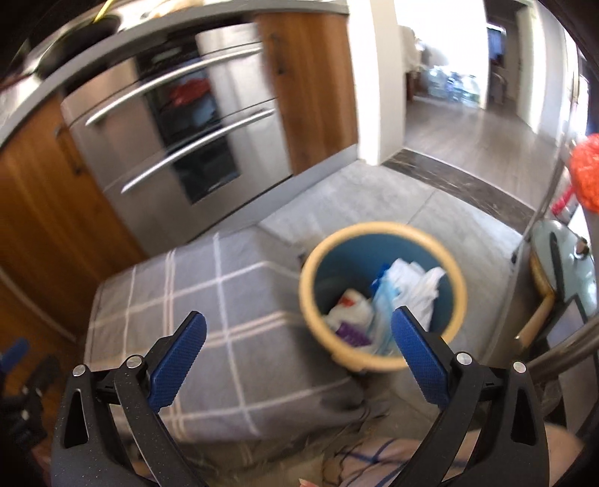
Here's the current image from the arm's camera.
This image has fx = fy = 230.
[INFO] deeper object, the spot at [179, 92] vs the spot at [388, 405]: the spot at [179, 92]
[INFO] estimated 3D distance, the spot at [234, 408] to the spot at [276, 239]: 15.1 inches
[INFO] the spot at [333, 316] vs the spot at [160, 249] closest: the spot at [333, 316]
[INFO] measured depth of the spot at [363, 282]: 19.4 inches
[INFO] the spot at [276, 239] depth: 21.6 inches
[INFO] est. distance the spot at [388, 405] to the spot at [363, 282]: 10.9 inches
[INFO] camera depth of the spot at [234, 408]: 10.2 inches
